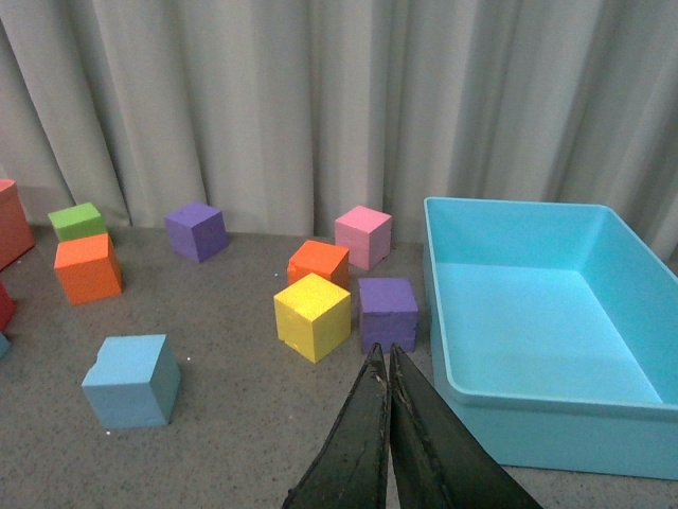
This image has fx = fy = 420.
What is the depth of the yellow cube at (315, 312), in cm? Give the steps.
Physical span ≈ 9.2 cm
Opposite edges: (282, 340), (345, 289)
Apparent span = √((345 - 282)² + (340 - 289)²) = 81 px
Distance from the camera = focal length · physical span / apparent span = 420 · 9.2 / 81 = 47.7 cm
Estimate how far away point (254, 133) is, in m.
0.599
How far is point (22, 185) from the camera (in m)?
0.666
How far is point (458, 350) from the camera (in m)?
0.465
